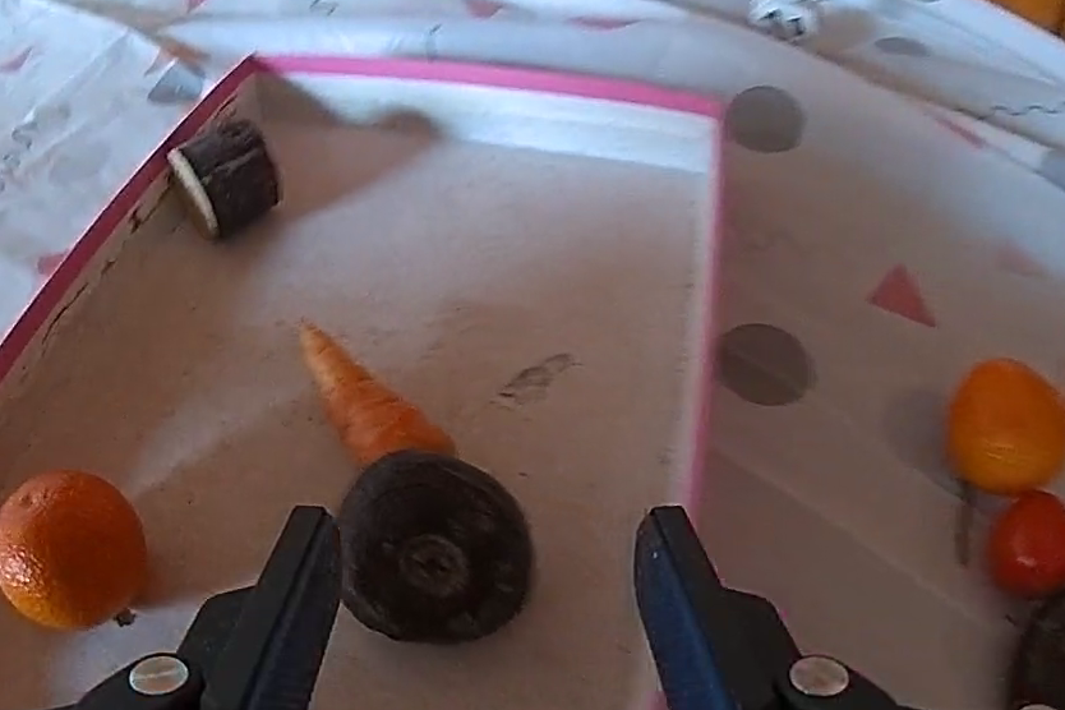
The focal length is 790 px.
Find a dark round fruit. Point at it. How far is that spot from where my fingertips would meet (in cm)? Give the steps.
Where the fingertips would meet: at (492, 532), depth ≈ 12.9 cm
Dark round fruit: at (436, 544), depth ≈ 15.8 cm
Ahead = object depth − fingertip depth = 15.8 − 12.9 = 2.9 cm
Right of the fingertips ≈ -1.1 cm
Down from the fingertips ≈ 1.1 cm
Distance = √(ahead² + right² + down²) = √(2.9² + (-1.1)² + 1.1²) = 3.3 cm
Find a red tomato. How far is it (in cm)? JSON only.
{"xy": [1031, 551], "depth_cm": 16.2}
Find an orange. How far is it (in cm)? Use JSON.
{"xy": [67, 533], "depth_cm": 15.1}
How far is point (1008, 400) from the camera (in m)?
0.178
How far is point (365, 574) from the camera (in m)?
0.158
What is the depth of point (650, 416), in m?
0.209
